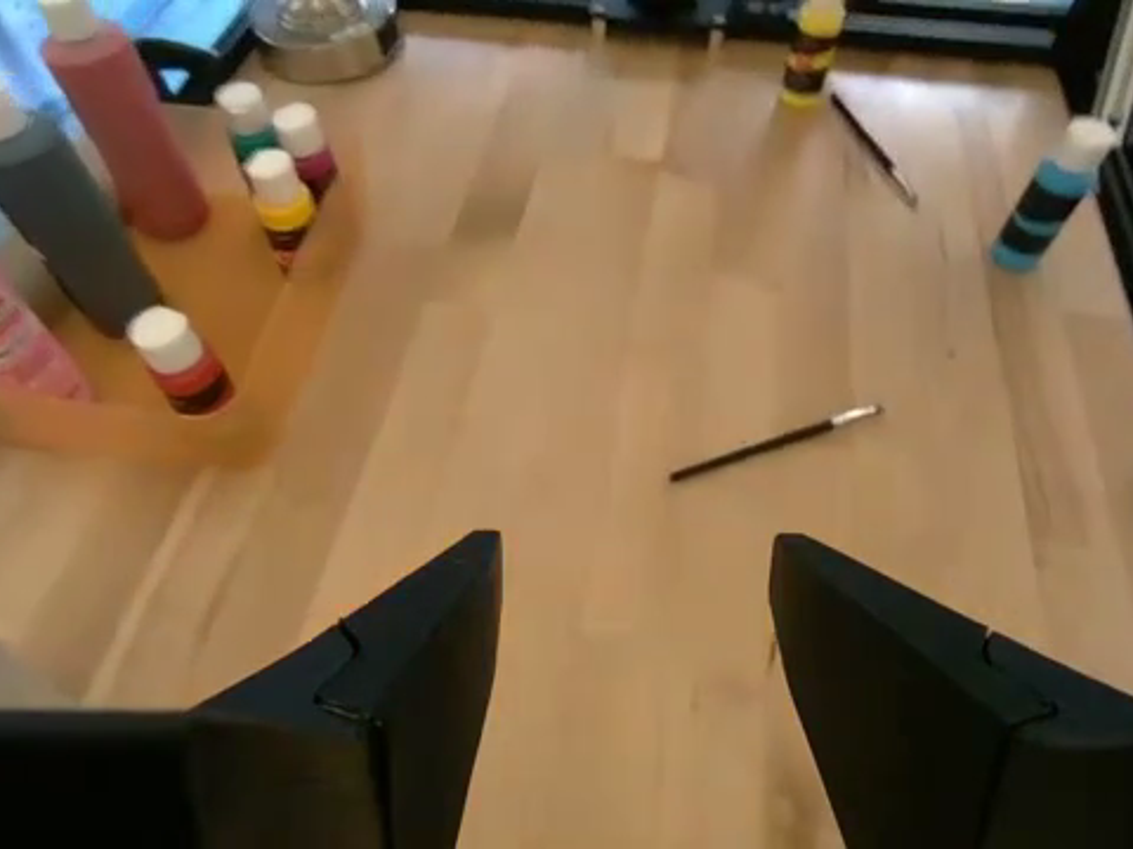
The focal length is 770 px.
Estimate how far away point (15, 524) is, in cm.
42.4
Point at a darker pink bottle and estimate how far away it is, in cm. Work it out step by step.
Position in the image: (93, 60)
Endpoints: (86, 132), (156, 96)
Span in pixels = sqrt((156 - 86)^2 + (132 - 96)^2) = 79 px
Physical span: about 4.8 cm
Distance from the camera = focal length * physical span / span in pixels = 770 * 4.8 / 79 = 46.8 cm
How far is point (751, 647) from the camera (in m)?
0.384
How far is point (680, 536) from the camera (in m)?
0.418
